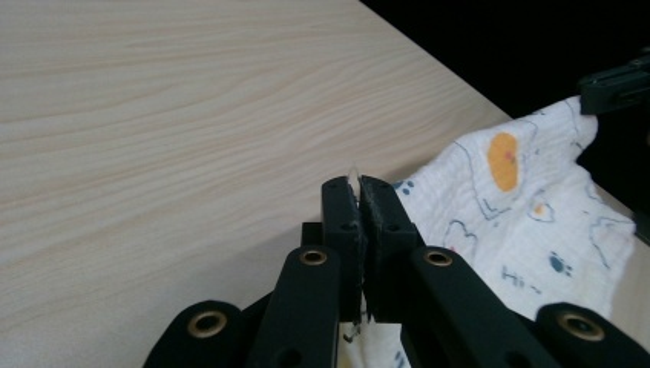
If you stretched a string from pixel [356, 269] straight to pixel [310, 341], how long would it be?
Options: 15 millimetres | 4 millimetres | 31 millimetres | 8 millimetres
Answer:
31 millimetres
If you stretched a string from pixel [170, 206] straight to pixel [311, 177], how long would it be?
Options: 21 millimetres | 82 millimetres | 42 millimetres
Answer:
82 millimetres
If you stretched a string from pixel [215, 253] straight to pixel [348, 97], how long would it be?
Options: 347 millimetres | 179 millimetres
Answer:
179 millimetres
Report the depth value at pixel [356, 269].
Options: 81 millimetres | 38 millimetres
Answer:
81 millimetres
Could you figure out which of pixel [236, 108] and pixel [215, 253] is farther away?
Options: pixel [236, 108] | pixel [215, 253]
Answer:
pixel [236, 108]
Quick one: pixel [170, 206] nearer the lens than pixel [311, 177]?
Options: No | Yes
Answer:
Yes
From the viewpoint of this shot, is pixel [348, 97] under 100 millimetres away?
Options: No | Yes
Answer:
No
